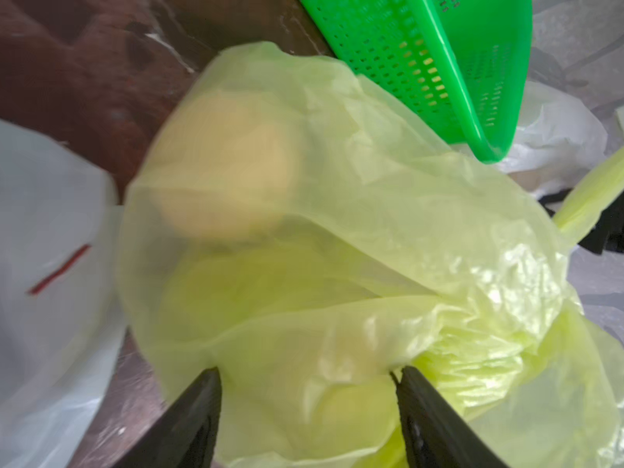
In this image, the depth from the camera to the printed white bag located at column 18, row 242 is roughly 95 millimeters.
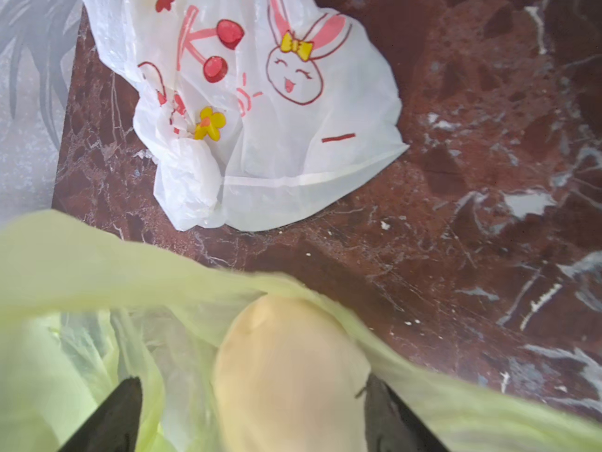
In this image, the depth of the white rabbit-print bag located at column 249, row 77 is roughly 238 millimeters.
